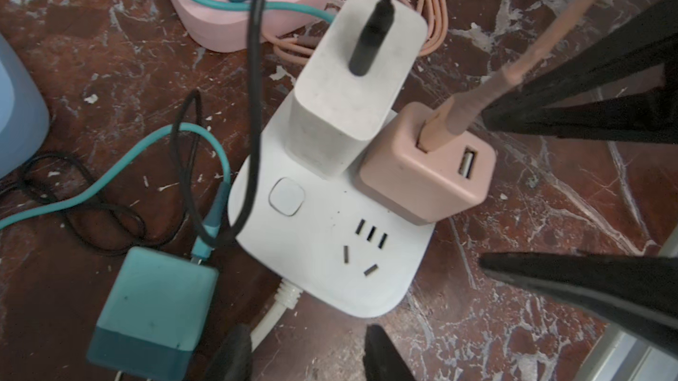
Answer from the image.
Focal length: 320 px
Prompt: If a line-scan sensor read this frame column by column starting from the right edge, which would it capture first, the pink plug near (422, 175) or the teal plug near (156, 302)?
Response: The pink plug

Prompt: If this photo were rotated 180 degrees, would the teal plug near (156, 302) end up right of centre?
Response: Yes

